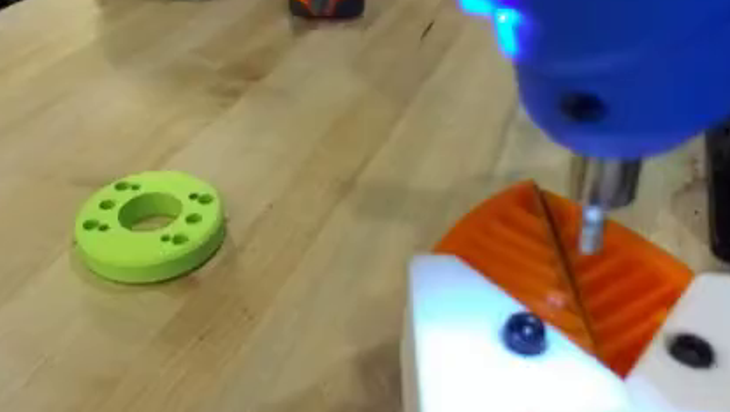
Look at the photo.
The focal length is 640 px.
> What is the distance between the camera and the green disc at (152, 224)?
16.6 inches
> distance from camera to point (11, 203)?
17.2 inches
> Which one is deeper in the image, point (437, 22) or point (665, 23)?
point (437, 22)
> What's the distance to point (99, 124) from the camera position?
20.3 inches
